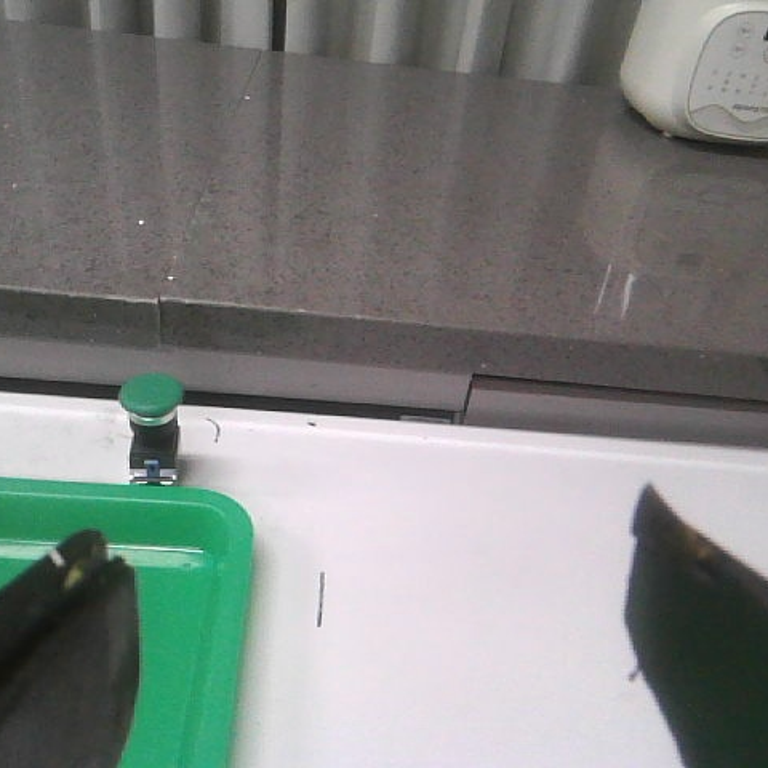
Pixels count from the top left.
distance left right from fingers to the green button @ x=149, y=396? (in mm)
left: 134 millimeters

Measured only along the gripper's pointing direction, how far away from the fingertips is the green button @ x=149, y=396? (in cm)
roughly 34.5 centimeters

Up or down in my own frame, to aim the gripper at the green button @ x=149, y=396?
down

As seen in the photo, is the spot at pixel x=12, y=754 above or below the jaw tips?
below

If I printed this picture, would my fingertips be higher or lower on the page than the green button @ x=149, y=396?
lower

